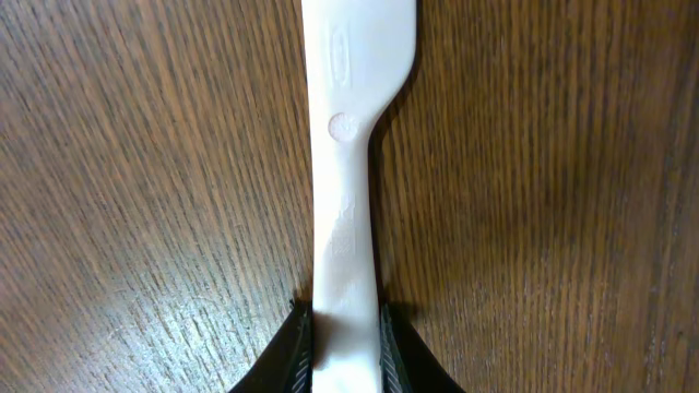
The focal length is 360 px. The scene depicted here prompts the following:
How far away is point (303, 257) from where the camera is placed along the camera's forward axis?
0.295ft

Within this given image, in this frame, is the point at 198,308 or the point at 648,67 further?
the point at 198,308

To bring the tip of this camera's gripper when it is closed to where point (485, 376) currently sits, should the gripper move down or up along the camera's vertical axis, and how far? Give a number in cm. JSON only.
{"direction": "down", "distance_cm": 1.8}

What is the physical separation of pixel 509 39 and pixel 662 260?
0.231 feet

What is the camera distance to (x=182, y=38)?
0.239 ft

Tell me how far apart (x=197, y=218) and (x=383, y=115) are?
0.168 ft

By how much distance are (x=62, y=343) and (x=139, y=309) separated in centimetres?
2.7

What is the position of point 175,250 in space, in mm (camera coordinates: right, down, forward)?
(-44, 13, 89)

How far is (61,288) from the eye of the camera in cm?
9.3

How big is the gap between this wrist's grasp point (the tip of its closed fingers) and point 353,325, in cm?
0.5

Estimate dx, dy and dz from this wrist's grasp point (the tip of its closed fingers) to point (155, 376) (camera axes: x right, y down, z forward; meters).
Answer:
(-0.056, 0.019, 0.008)

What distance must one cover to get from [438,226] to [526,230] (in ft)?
0.073

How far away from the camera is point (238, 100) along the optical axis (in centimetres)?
7.7

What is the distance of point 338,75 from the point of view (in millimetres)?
73

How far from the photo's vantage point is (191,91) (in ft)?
0.250

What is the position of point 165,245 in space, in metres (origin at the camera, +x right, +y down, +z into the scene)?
(-0.047, 0.012, 0.089)

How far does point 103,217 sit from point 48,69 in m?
0.034

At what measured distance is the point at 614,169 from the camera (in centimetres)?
8.2

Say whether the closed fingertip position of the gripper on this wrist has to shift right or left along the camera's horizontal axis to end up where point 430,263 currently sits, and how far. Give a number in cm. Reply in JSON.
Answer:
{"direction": "right", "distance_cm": 2.1}

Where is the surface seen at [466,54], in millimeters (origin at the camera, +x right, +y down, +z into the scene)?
(24, -30, 74)

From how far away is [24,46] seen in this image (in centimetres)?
7.3

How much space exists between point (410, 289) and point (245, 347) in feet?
0.162

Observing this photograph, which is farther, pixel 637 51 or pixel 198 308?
pixel 198 308

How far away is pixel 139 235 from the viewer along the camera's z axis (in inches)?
3.46
